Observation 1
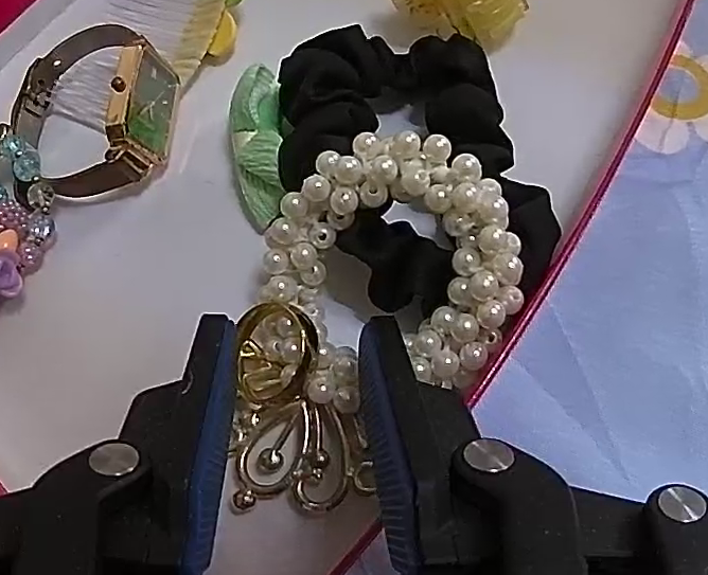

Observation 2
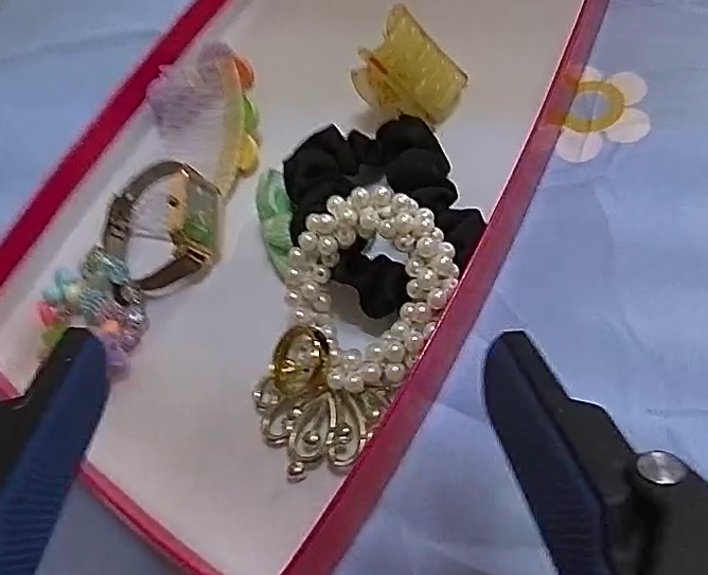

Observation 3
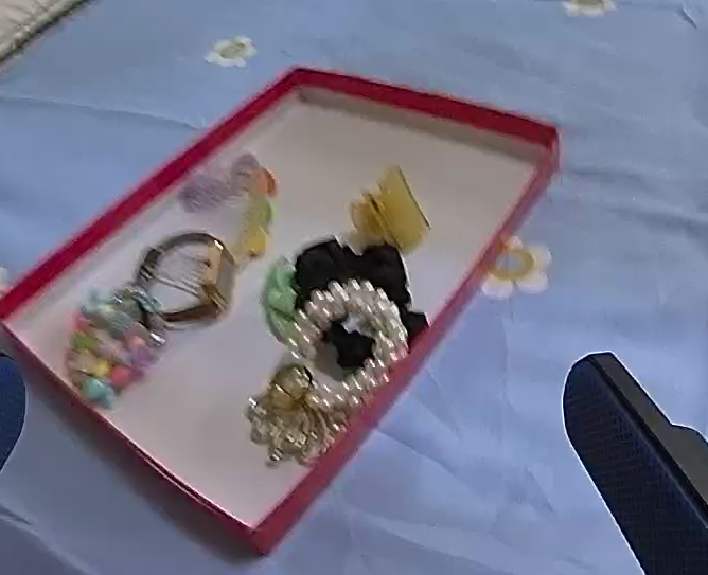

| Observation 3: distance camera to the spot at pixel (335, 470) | 270 millimeters |
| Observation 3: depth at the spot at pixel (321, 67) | 503 millimeters |
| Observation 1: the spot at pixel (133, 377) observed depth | 158 millimeters |
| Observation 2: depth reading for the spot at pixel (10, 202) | 344 millimeters |
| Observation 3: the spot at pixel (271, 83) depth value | 456 millimeters |
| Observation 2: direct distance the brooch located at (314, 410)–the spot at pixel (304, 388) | 8 millimeters |
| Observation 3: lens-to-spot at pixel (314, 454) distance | 281 millimeters |
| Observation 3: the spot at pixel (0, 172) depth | 480 millimeters |
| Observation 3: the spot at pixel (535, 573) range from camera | 233 millimeters |
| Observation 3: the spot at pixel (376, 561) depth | 246 millimeters |
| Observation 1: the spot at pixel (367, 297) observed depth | 149 millimeters |
